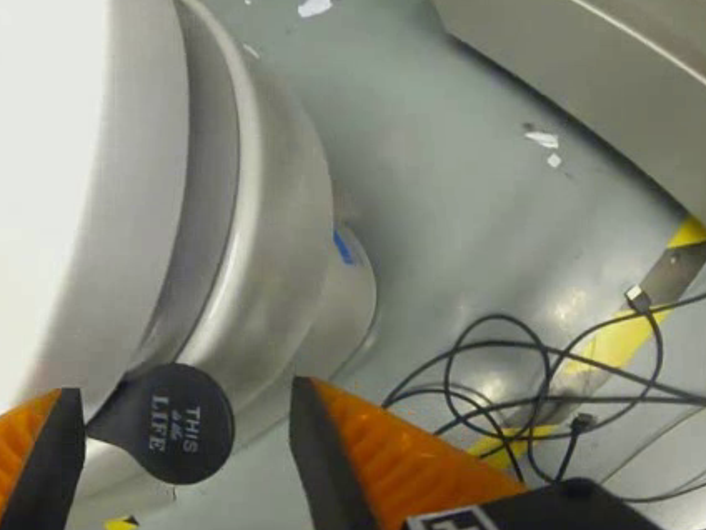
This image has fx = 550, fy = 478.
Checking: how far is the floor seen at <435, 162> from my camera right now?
The floor seen at <435, 162> has a depth from the camera of 651 millimetres.
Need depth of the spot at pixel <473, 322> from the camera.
Looking through the camera, the spot at pixel <473, 322> is about 622 millimetres away.
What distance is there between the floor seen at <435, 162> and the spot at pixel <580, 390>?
The distance of the floor seen at <435, 162> from the spot at pixel <580, 390> is about 351 millimetres.
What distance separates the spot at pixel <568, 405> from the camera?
Looking through the camera, the spot at pixel <568, 405> is about 550 millimetres away.
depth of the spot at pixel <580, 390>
Seen from the camera, the spot at pixel <580, 390> lies at a depth of 554 millimetres.
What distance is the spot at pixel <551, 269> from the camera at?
From the viewpoint of this photo, the spot at pixel <551, 269> is 604 millimetres away.
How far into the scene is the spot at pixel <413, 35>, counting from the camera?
From where the picture was taken, the spot at pixel <413, 35> is about 667 millimetres away.
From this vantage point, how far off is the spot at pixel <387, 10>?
Along the camera's viewing axis, the spot at pixel <387, 10> is 680 millimetres out.
